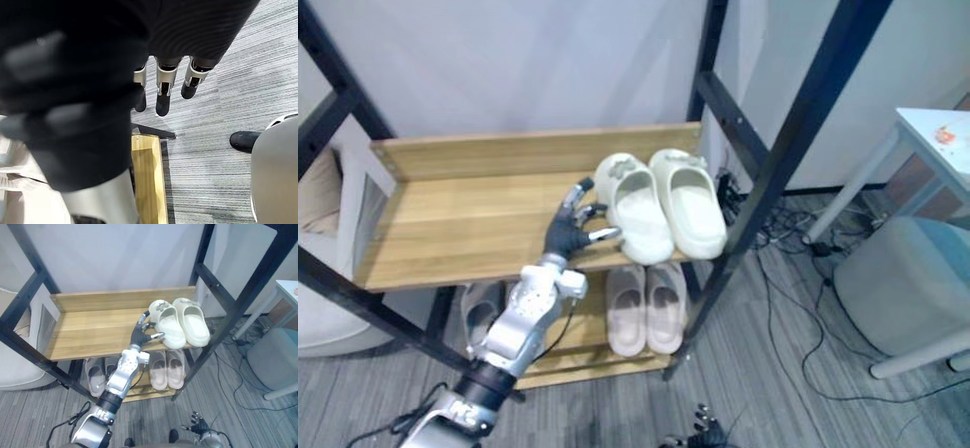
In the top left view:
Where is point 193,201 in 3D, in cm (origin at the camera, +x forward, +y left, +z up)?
(54.6, -15.2, -30.8)

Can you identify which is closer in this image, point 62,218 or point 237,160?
point 62,218

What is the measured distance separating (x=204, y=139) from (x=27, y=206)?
49.6 cm

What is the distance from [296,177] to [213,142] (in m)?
0.46

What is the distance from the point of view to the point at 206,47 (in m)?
0.08

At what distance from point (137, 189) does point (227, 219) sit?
29.6 centimetres

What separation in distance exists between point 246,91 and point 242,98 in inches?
1.01

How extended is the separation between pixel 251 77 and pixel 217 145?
0.24m

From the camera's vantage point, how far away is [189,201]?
554mm

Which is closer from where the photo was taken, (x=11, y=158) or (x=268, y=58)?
(x=11, y=158)

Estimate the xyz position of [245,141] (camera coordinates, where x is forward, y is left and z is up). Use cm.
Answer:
(48.1, -28.9, -8.8)

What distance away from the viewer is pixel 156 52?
0.280 ft

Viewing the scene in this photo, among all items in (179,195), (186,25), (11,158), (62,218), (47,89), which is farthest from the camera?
(179,195)

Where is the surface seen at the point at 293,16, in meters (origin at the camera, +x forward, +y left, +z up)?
(0.503, -0.447, 0.294)

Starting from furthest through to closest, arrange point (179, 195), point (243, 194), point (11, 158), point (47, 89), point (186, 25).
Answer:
point (179, 195) > point (243, 194) > point (11, 158) > point (186, 25) > point (47, 89)

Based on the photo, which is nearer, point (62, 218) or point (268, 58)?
point (62, 218)

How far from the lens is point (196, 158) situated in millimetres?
564

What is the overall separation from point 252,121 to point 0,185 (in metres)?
0.61

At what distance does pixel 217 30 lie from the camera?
2.74 inches

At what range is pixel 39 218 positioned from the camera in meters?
0.22

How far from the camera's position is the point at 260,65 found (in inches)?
20.46

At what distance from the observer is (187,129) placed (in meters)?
0.60

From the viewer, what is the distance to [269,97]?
491mm
